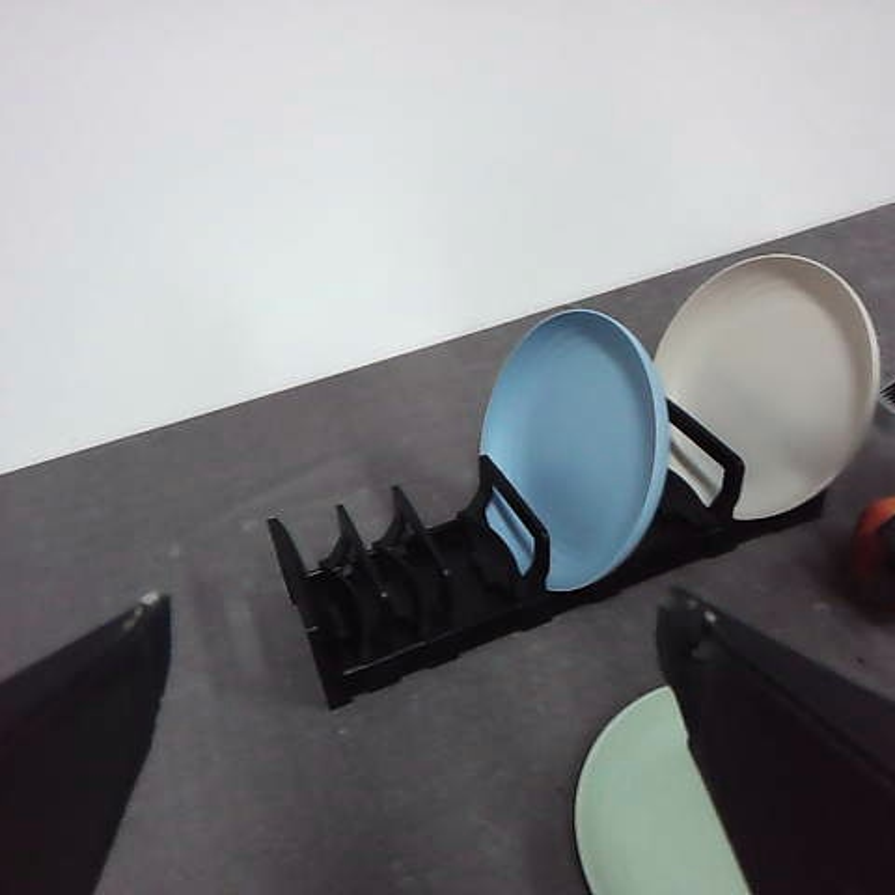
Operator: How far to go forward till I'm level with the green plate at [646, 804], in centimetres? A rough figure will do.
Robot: 27cm
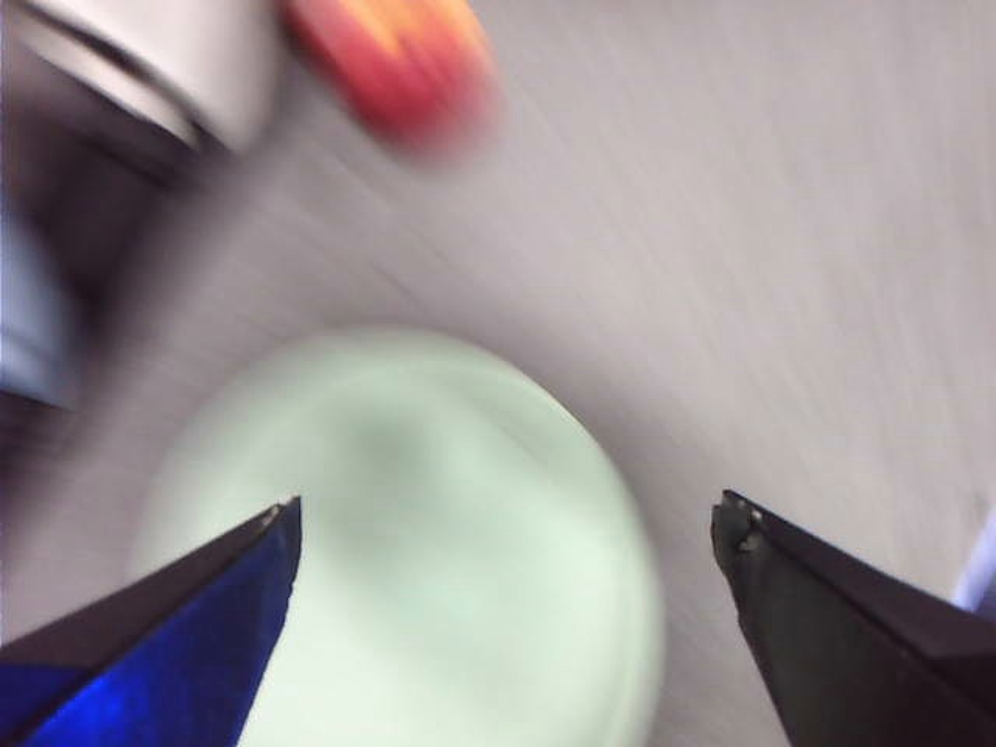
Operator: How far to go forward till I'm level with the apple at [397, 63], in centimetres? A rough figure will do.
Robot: 22cm
